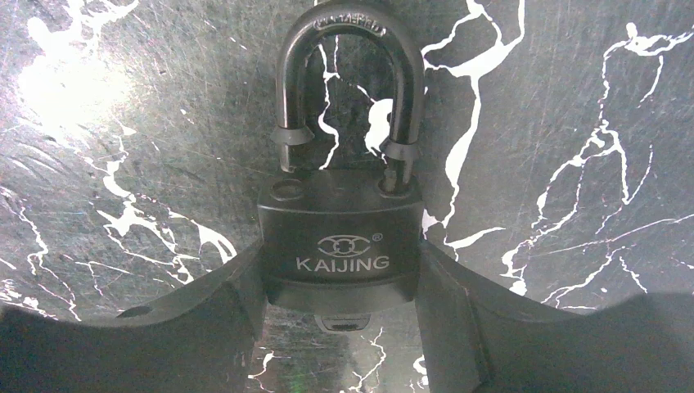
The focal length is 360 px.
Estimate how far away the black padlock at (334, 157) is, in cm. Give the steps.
True size ≈ 4.3 cm
Edge pixels: (280, 157), (414, 158)
Size in pixels = √((414 − 280)² + (158 − 157)²) = 134 px
Distance from the camera = focal length × true size / size in pixels = 360 × 4.3 / 134 = 11.6 cm
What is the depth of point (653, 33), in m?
0.095
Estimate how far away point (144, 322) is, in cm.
6.3
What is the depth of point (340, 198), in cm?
11.3
